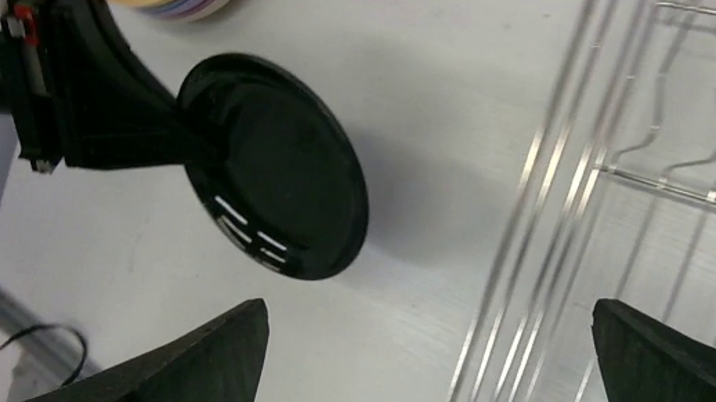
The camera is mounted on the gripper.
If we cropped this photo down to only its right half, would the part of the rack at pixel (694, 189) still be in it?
yes
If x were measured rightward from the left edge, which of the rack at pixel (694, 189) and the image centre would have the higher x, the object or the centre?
the object
